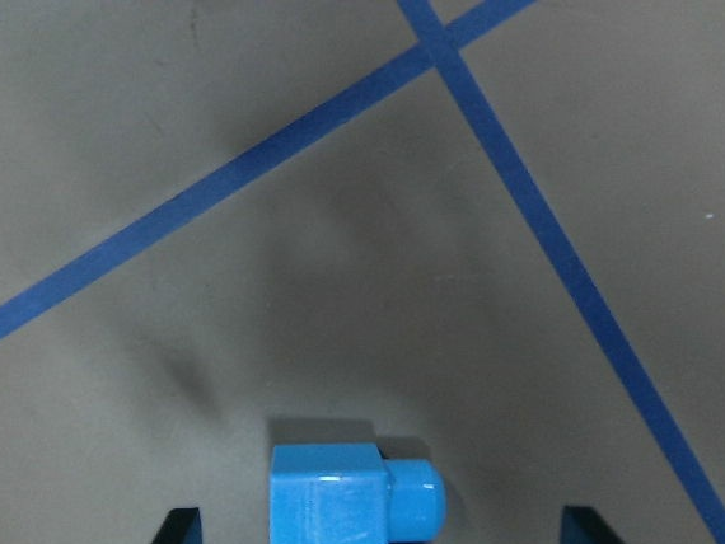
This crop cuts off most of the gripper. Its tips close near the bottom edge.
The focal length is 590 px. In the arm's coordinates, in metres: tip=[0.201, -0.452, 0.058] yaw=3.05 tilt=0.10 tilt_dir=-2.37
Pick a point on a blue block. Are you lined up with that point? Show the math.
Blue block: pixel (345, 502)
Where the gripper would land: (374, 487)
Gap right in the image ~ -0.010 m
Gap up in the image ~ -0.004 m
Image right, in the arm's axes = (cos(yaw), sin(yaw)) = (cos(3.05), sin(3.05)) = (-0.996, 0.091)
Image up, in the arm's axes = (-sin(yaw), cos(yaw)) = (-0.091, -0.996)
Move = gap right * image right + gap up * image up = -0.010 * (-0.996, 0.091) + (-0.004) * (-0.091, -0.996) = (0.010, 0.003) m
New position = tip + move = (0.201, -0.452) + (0.010, 0.003) = (0.211, -0.449) m
Distance to move = sqrt(0.010**2 + 0.003**2) = 0.010 m
Lined up (within 0.02 m)? 0.010 < 0.02, so yes
